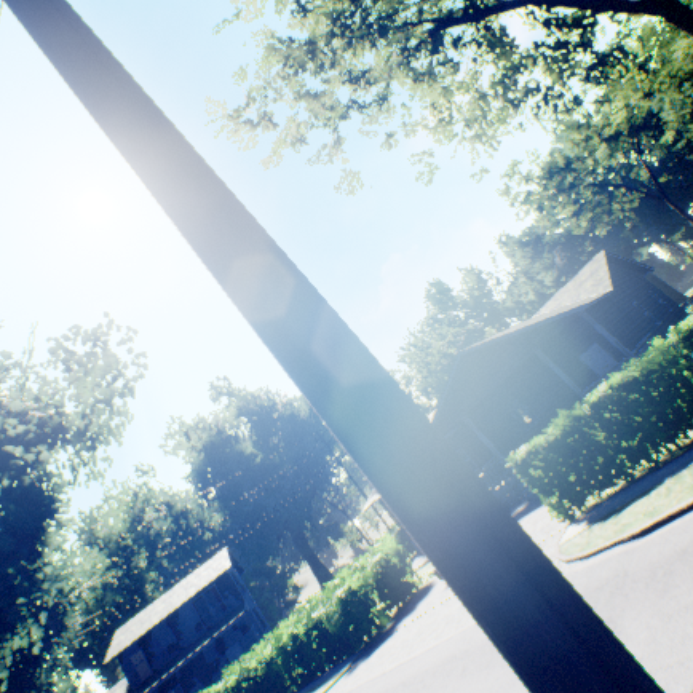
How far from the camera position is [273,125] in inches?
738

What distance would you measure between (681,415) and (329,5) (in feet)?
48.4

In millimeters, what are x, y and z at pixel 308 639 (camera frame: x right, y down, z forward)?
(-1721, 12253, 22484)

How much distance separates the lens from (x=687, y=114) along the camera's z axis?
46.2 metres

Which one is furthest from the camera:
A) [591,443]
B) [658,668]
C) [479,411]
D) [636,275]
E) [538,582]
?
[636,275]

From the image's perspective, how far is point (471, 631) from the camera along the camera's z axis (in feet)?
42.0

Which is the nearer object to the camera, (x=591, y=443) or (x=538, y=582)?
(x=538, y=582)

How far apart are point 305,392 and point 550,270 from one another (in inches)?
3442

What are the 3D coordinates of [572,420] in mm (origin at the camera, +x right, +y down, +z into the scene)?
(5888, 1888, 14313)

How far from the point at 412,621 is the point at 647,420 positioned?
10.7m

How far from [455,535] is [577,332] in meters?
28.2

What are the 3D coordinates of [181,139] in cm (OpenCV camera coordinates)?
(-55, -69, 160)

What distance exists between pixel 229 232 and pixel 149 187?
1.25ft

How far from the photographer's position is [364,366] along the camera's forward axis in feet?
4.27

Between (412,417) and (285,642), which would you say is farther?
(285,642)

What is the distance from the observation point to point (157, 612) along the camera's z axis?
43.1 meters

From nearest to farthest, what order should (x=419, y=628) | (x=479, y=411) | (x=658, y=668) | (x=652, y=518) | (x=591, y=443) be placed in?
(x=658, y=668) < (x=652, y=518) < (x=591, y=443) < (x=419, y=628) < (x=479, y=411)

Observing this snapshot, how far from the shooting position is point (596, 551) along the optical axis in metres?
11.4

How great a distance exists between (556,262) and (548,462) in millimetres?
72599

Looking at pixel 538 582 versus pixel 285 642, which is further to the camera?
pixel 285 642

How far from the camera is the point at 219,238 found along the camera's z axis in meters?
1.43

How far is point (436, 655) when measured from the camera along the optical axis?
13200 mm

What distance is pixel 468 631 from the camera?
13.0 m
